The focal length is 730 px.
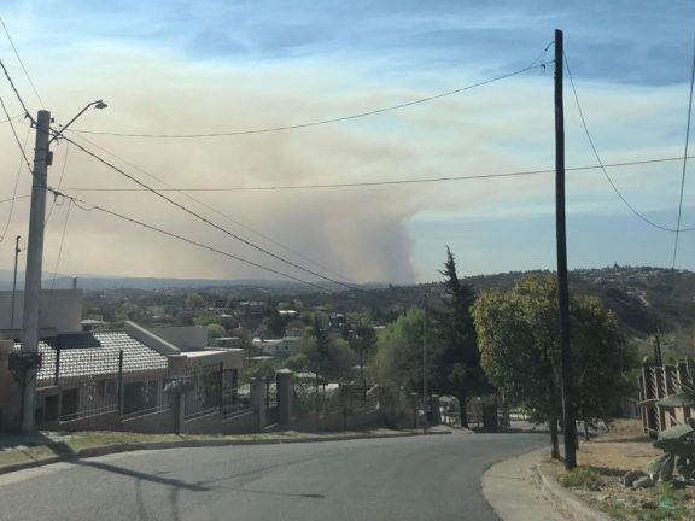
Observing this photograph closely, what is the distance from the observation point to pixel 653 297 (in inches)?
3142

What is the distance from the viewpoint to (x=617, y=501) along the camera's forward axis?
9.57m

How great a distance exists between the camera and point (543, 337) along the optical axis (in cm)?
1579

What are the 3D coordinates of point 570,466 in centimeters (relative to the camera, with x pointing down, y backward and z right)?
(373, -1338, 404)

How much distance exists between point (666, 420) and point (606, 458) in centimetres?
567

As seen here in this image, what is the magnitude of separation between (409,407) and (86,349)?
24.5 meters

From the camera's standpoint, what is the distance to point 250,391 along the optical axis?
94.3ft

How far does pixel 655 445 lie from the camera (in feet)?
33.3

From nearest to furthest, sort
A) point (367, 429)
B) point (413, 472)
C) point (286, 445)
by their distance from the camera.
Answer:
point (413, 472), point (286, 445), point (367, 429)

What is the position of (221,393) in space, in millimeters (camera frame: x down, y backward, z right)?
(4808, -26426, -4546)

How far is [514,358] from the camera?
16.0 meters

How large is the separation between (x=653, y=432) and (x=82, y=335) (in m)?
23.2

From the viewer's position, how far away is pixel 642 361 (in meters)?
23.9

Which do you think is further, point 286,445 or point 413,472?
point 286,445

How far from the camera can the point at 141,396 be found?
2524 cm

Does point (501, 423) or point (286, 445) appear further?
point (501, 423)

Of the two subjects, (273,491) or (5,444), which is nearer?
(273,491)

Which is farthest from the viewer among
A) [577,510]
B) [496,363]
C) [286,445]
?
[286,445]

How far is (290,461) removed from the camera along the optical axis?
14447 mm

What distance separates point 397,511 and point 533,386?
24.7 ft

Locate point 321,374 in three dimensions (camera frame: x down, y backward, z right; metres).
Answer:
(11.91, -76.66, -2.71)

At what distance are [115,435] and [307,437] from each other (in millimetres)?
9317

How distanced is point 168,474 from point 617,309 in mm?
62415
